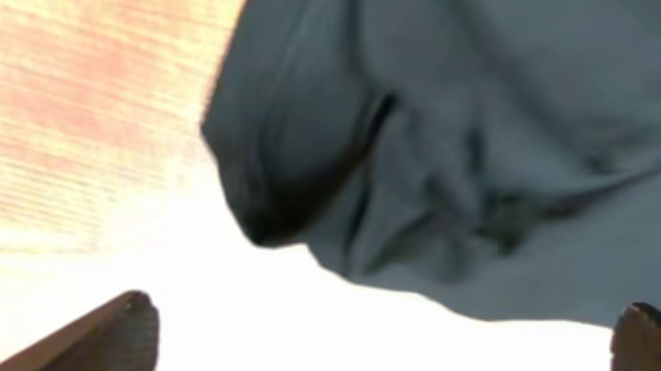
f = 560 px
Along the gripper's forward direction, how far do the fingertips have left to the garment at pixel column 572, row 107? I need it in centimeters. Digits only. 14.7
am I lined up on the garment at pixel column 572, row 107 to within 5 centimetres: nope
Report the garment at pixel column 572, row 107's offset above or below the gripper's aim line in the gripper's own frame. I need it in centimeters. down by 2.6
